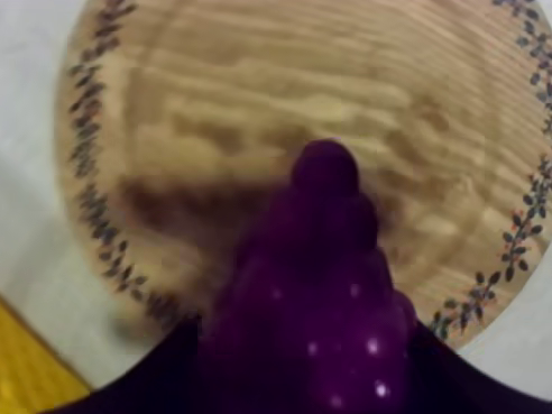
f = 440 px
1. What distance separates the spot at pixel x=287, y=98 from the camera? A rough figure will do.
24 cm.
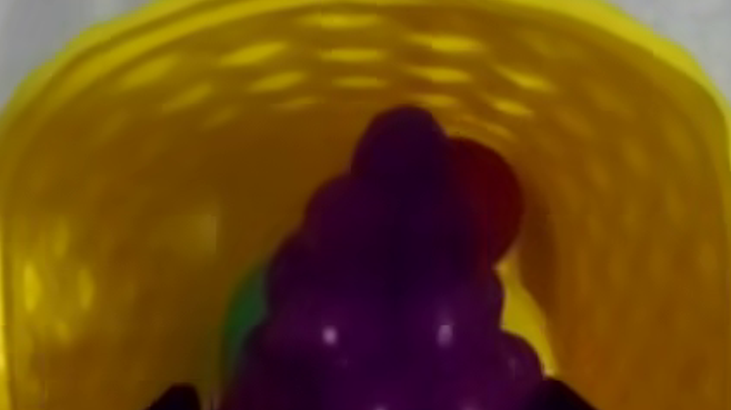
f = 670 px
2. What distance separates the spot at pixel x=61, y=19 from the camera? A rough figure will do.
27 cm.
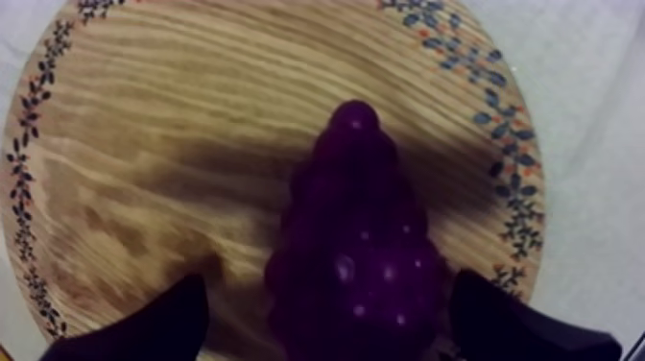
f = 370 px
3. What distance separates the spot at pixel x=106, y=20 from the camera? A rough figure will do.
18 cm.
